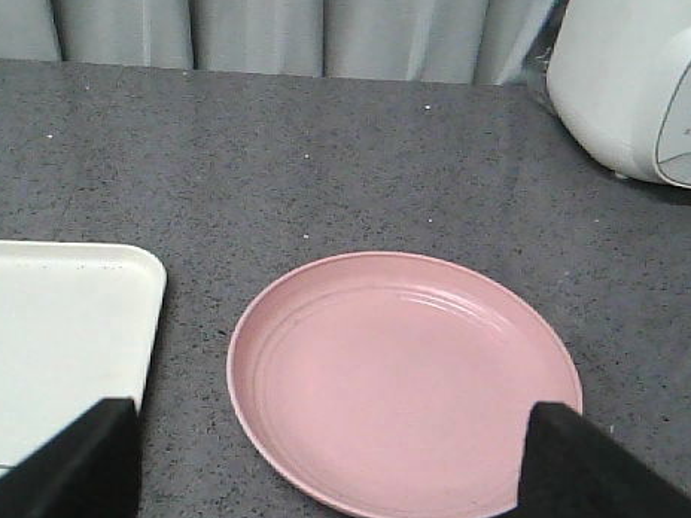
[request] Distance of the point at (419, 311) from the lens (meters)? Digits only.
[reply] 0.474
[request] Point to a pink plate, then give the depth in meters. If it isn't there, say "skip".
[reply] (404, 384), 0.430m
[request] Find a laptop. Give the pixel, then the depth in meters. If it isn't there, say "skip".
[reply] skip
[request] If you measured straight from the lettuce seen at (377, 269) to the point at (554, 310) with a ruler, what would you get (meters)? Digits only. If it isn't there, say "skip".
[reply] skip
